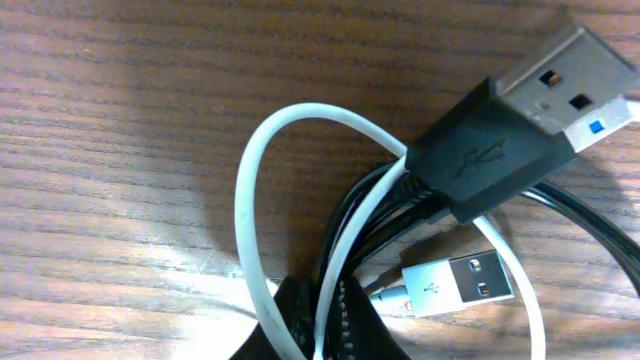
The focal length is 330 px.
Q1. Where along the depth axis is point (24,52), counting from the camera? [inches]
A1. 2.9 inches

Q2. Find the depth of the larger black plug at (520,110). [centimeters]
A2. 6.0 centimeters

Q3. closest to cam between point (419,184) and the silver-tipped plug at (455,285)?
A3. Point (419,184)

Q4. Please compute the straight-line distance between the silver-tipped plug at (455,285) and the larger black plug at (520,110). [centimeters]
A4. 5.7 centimeters

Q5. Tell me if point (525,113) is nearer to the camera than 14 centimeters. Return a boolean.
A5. True

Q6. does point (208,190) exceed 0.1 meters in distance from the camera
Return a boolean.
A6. False

